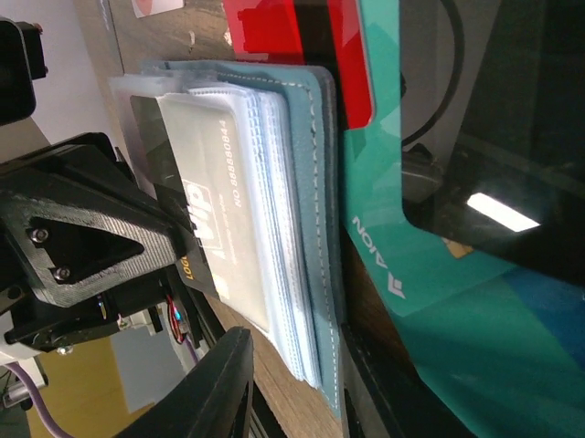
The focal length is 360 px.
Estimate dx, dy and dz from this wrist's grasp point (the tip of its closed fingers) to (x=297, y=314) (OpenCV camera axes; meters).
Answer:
(0.000, -0.007, 0.008)

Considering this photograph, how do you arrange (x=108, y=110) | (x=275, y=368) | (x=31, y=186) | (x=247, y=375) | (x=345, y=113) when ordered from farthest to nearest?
1. (x=108, y=110)
2. (x=275, y=368)
3. (x=31, y=186)
4. (x=247, y=375)
5. (x=345, y=113)

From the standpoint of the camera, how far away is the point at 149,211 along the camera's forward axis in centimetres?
15.0

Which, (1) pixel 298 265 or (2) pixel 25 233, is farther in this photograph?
(2) pixel 25 233

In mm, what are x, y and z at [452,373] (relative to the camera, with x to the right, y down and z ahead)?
(30, 29, 66)

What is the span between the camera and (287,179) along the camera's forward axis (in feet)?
0.268

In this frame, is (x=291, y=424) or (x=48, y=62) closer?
(x=291, y=424)

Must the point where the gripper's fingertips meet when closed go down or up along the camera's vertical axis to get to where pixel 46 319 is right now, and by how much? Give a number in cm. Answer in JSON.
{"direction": "down", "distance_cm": 6.2}

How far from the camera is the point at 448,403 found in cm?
7.0

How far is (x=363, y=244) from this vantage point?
2.96 inches

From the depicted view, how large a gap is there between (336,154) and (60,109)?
2.052ft

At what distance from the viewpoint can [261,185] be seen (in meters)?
0.089

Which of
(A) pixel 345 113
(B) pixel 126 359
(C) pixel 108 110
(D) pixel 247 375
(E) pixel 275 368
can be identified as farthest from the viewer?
(B) pixel 126 359

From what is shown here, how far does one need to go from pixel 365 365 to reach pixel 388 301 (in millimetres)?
14

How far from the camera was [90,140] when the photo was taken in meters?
0.200

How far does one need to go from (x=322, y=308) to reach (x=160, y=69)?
105 millimetres

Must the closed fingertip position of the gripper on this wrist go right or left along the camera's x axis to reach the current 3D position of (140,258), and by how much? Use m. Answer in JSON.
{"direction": "left", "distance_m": 0.066}

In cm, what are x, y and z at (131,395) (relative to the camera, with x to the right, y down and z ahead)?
(-153.1, 169.8, 338.9)

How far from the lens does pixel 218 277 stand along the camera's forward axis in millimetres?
141

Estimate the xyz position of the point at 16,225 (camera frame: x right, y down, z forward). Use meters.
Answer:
(-0.116, 0.003, 0.150)

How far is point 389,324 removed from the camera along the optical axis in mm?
80

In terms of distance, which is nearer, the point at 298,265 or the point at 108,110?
the point at 298,265

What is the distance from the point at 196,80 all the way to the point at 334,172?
0.056 metres

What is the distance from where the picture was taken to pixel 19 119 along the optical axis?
0.521 ft

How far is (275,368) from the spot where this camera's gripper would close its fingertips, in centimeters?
9.0

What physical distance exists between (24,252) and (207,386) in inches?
5.58

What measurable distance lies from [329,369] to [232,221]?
5.4cm
